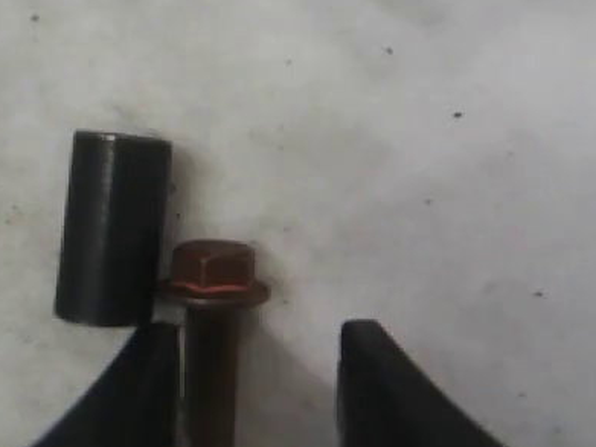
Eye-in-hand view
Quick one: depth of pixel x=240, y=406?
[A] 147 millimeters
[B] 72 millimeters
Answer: [A] 147 millimeters
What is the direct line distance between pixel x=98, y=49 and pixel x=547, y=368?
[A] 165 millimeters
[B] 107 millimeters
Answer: [B] 107 millimeters
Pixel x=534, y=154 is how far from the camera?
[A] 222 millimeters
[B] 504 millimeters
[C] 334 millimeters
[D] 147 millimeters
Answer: [D] 147 millimeters
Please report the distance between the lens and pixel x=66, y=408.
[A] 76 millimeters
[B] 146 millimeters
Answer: [B] 146 millimeters
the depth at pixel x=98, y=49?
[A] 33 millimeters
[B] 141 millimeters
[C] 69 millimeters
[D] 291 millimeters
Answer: [B] 141 millimeters
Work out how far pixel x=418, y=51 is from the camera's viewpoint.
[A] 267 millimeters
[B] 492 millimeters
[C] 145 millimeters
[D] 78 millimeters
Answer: [C] 145 millimeters
